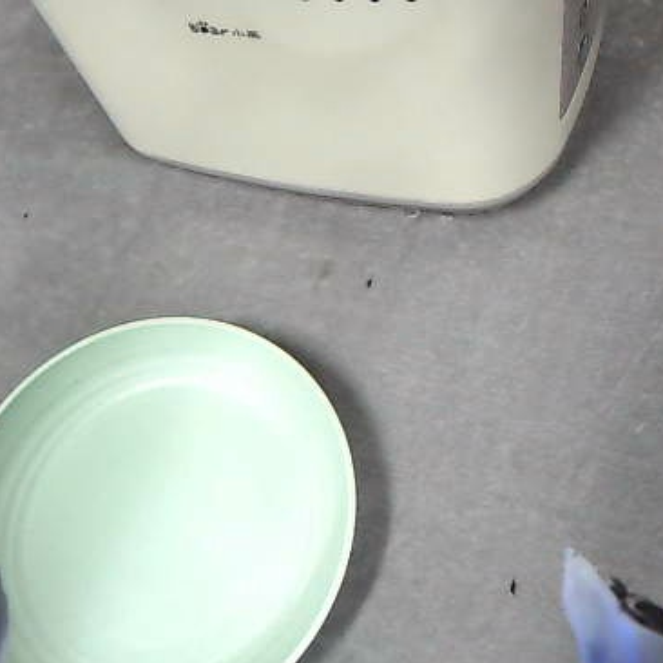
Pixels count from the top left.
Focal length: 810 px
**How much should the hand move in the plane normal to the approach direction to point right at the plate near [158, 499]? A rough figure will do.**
left: 6 cm; down: 10 cm

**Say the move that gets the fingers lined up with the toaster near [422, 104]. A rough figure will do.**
right: 5 cm; up: 8 cm

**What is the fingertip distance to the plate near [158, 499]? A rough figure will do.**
26 cm

